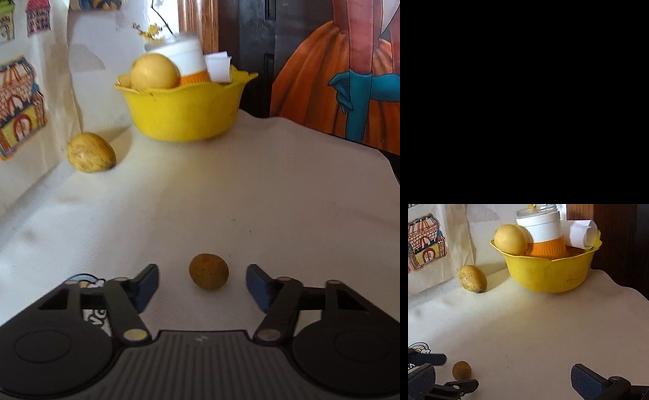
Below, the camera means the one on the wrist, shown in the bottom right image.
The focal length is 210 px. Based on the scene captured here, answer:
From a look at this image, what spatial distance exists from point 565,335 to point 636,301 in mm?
176

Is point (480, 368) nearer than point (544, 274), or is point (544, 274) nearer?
point (480, 368)

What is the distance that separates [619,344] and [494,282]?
0.299 m

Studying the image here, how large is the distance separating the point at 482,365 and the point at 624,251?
0.505 metres

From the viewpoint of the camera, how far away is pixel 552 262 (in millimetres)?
339

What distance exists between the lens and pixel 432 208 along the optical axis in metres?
0.353

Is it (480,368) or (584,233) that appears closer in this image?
(480,368)

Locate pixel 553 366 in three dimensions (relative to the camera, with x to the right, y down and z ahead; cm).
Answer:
(3.6, 8.9, 28.5)

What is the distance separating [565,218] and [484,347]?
0.356 meters

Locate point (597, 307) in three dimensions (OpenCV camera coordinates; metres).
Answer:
(0.128, 0.009, 0.380)

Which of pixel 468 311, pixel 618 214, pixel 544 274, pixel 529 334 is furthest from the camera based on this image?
pixel 618 214

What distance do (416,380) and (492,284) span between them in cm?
38.2

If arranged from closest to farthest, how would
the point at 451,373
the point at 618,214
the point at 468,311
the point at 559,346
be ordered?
the point at 451,373
the point at 559,346
the point at 468,311
the point at 618,214

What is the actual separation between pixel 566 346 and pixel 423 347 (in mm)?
238

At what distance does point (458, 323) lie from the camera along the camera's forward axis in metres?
0.373

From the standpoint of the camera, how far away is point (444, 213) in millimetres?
372

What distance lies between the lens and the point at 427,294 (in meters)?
0.429

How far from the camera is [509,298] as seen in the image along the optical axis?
0.422 meters

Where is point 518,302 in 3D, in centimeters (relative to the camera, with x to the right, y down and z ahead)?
(-1.9, 0.0, 41.0)

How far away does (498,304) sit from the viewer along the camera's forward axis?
0.410 m

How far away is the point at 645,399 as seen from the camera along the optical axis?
0.067 meters

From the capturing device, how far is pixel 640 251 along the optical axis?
576 mm

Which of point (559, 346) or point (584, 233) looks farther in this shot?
point (584, 233)
